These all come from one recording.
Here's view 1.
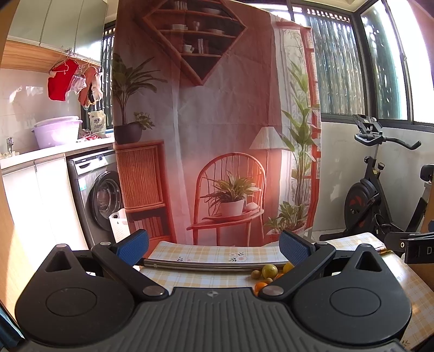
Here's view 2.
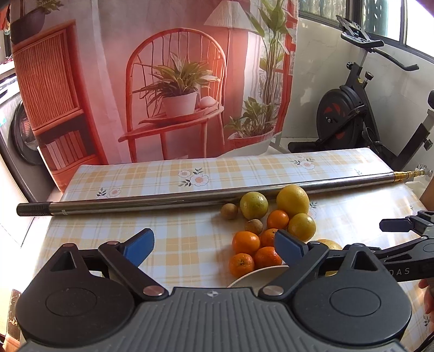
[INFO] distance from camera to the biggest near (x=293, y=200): 0.31 metres.
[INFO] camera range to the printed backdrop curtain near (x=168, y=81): 0.62 metres.
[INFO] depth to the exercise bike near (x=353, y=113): 0.92 metres.
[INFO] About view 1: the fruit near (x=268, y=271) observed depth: 0.53 metres.
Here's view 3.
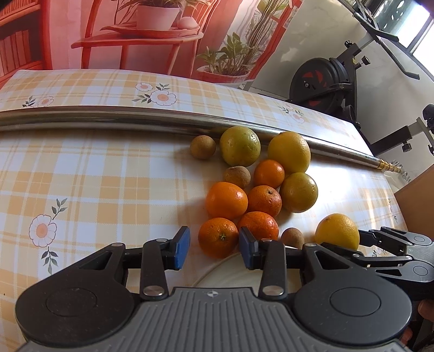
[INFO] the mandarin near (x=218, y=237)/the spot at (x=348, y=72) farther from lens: The spot at (x=348, y=72).
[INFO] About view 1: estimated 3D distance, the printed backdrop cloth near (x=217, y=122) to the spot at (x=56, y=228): 1.14 metres.
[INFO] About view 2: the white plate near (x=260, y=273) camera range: 0.24 metres.
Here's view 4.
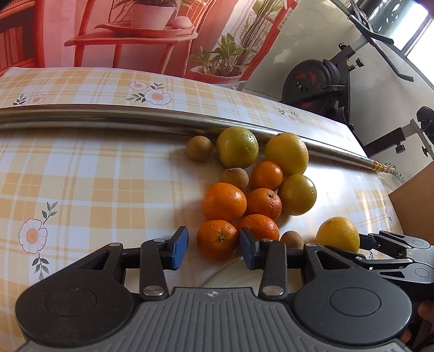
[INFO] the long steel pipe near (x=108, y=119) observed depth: 0.18 metres.
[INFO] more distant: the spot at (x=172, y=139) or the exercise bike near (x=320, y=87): The exercise bike near (x=320, y=87).
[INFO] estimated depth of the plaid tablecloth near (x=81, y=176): 0.16 metres.
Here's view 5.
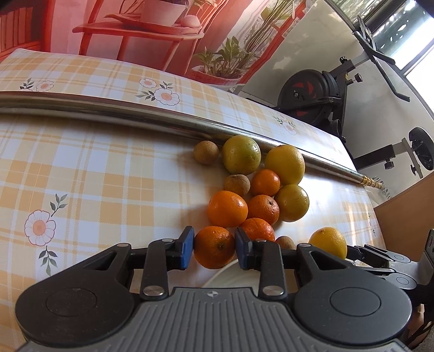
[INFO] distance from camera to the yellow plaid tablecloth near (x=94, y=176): 0.17 metres.
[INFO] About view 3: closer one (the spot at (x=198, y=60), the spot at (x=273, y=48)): The spot at (x=198, y=60).
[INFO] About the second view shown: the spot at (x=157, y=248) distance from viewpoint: 0.29 metres.
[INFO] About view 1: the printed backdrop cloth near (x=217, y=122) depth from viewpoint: 0.91 metres.
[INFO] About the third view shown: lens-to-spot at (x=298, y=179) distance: 0.21 metres.
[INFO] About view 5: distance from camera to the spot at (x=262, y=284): 0.06 metres.
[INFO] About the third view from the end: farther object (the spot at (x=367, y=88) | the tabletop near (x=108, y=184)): The spot at (x=367, y=88).
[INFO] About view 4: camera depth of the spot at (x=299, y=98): 1.14 metres.
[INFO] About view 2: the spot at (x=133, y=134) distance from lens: 0.67 metres.
